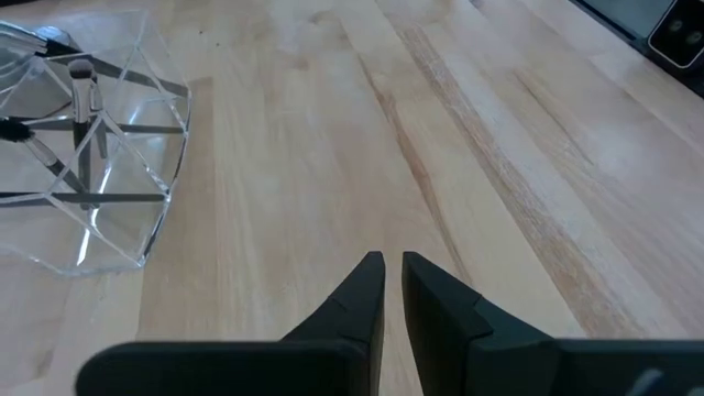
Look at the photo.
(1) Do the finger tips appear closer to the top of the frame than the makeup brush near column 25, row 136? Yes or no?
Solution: No
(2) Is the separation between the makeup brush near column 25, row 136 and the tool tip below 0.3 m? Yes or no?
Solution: Yes
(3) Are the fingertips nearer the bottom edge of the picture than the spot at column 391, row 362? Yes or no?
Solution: No
